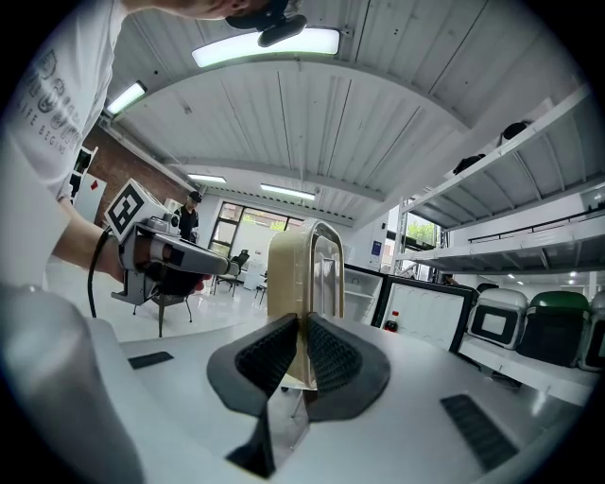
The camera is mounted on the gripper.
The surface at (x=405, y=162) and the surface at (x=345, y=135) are 0.95 metres apart.
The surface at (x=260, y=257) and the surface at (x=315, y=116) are 3.82 metres apart.
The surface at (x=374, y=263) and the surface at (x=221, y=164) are 5.04 metres apart.
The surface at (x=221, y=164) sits 2.66 metres from the camera.
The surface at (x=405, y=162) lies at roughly 1.65 metres from the camera.
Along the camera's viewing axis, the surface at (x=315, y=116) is 1.41 metres out.
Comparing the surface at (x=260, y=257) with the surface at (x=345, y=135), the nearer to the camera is the surface at (x=345, y=135).
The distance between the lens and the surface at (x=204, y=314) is 1.83 metres.
